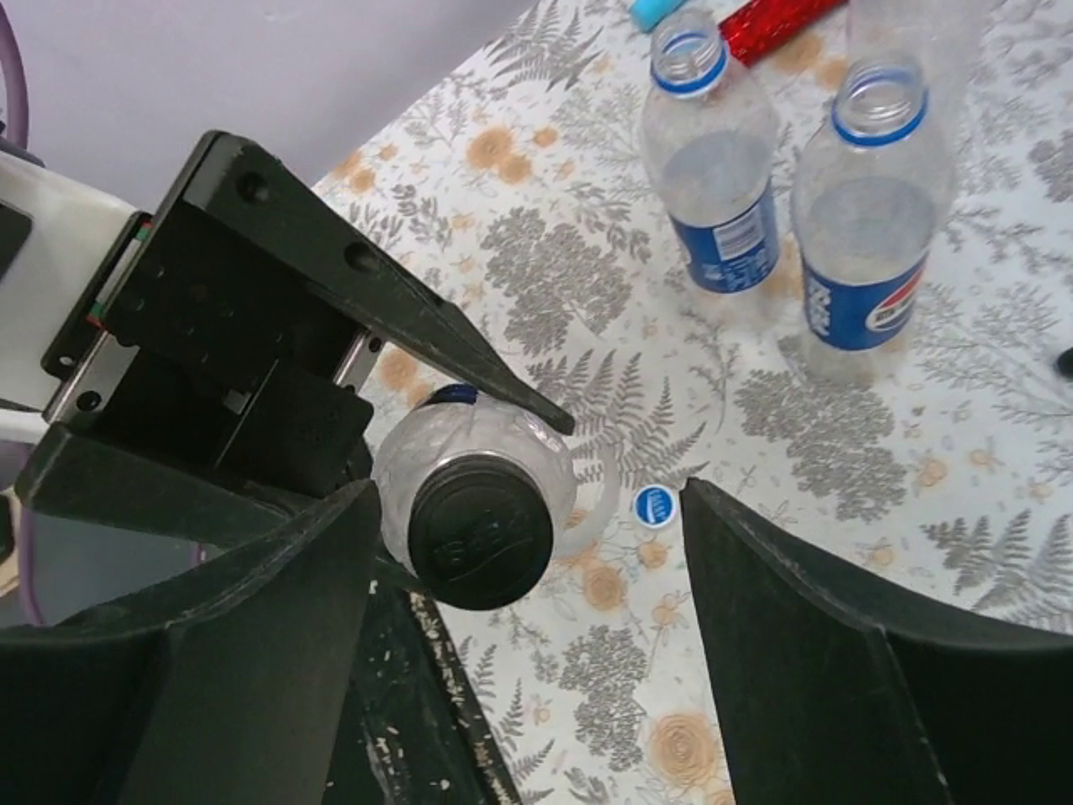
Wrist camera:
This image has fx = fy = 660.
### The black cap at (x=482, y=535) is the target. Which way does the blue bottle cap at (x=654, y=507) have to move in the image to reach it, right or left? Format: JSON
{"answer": "left"}

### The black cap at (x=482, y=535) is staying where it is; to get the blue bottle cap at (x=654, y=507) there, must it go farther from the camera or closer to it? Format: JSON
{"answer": "closer"}

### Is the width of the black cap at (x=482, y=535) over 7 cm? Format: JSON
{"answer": false}

